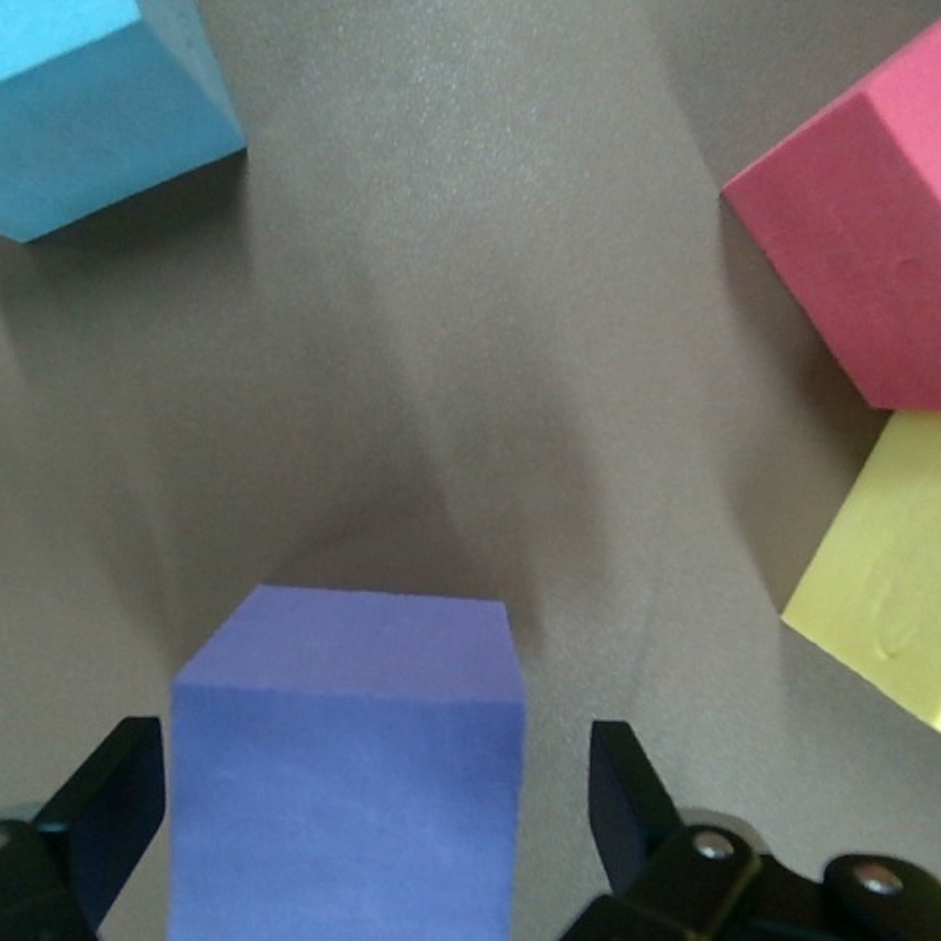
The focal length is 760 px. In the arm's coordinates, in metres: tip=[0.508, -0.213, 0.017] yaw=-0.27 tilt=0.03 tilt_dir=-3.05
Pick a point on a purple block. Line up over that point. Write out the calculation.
Purple block: at (347, 775)
Where the gripper would land: (376, 766)
Offset right in the picture ≈ 0.000 m
Offset up in the picture ≈ 0.016 m
Picture right, in the arm's axes = (cos(yaw), sin(yaw)) = (cos(-0.27), sin(-0.27)) = (0.964, -0.267)
Picture up, in the arm's axes = (-sin(yaw), cos(yaw)) = (0.267, 0.964)
Move = offset right × picture right + offset up × picture up = 0.000 × (0.964, -0.267) + 0.016 × (0.267, 0.964) = (0.004, 0.015) m
Goal = tip + move = (0.508, -0.213) + (0.004, 0.015) = (0.512, -0.198) m
Distance to move = √(0.004² + 0.015²) = 0.016 m
Already lined up (within 0.02 m)? 0.016 < 0.02, so yes
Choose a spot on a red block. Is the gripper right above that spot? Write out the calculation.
Red block: at (920, 226)
Where the gripper would land: (376, 766)
Offset right in the picture ≈ 0.094 m
Offset up in the picture ≈ 0.104 m
Picture right, in the arm's axes = (cos(yaw), sin(yaw)) = (cos(-0.27), sin(-0.27)) = (0.964, -0.267)
Picture up, in the arm's axes = (-sin(yaw), cos(yaw)) = (0.267, 0.964)
Move = offset right × picture right + offset up × picture up = 0.094 × (0.964, -0.267) + 0.104 × (0.267, 0.964) = (0.118, 0.075) m
Goal = tip + move = (0.508, -0.213) + (0.118, 0.075) = (0.626, -0.138) m
Distance to move = √(0.118² + 0.075²) = 0.140 m
Lined up (within 0.02 m)? 0.140 ≥ 0.02, so no
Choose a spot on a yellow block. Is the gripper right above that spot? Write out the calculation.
Yellow block: at (936, 587)
Where the gripper would land: (376, 766)
Offset right in the picture ≈ 0.106 m
Offset up in the picture ≈ 0.042 m
Picture right, in the arm's axes = (cos(yaw), sin(yaw)) = (cos(-0.27), sin(-0.27)) = (0.964, -0.267)
Picture up, in the arm's axes = (-sin(yaw), cos(yaw)) = (0.267, 0.964)
Move = offset right × picture right + offset up × picture up = 0.106 × (0.964, -0.267) + 0.042 × (0.267, 0.964) = (0.113, 0.012) m
Goal = tip + move = (0.508, -0.213) + (0.113, 0.012) = (0.621, -0.201) m
Distance to move = √(0.113² + 0.012²) = 0.114 m
Lined up (within 0.02 m)? 0.114 ≥ 0.02, so no
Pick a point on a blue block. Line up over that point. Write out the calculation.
Blue block: at (8, 100)
Where the gripper would land: (376, 766)
Offset right in the picture ≈ -0.052 m
Offset up in the picture ≈ 0.128 m
Picture right, in the arm's axes = (cos(yaw), sin(yaw)) = (cos(-0.27), sin(-0.27)) = (0.964, -0.267)
Picture up, in the arm's axes = (-sin(yaw), cos(yaw)) = (0.267, 0.964)
Move = offset right × picture right + offset up × picture up = -0.052 × (0.964, -0.267) + 0.128 × (0.267, 0.964) = (-0.016, 0.137) m
Goal = tip + move = (0.508, -0.213) + (-0.016, 0.137) = (0.492, -0.076) m
Distance to move = √((-0.016)² + 0.137²) = 0.138 m
Already lined up (within 0.02 m)? 0.138 ≥ 0.02, so no
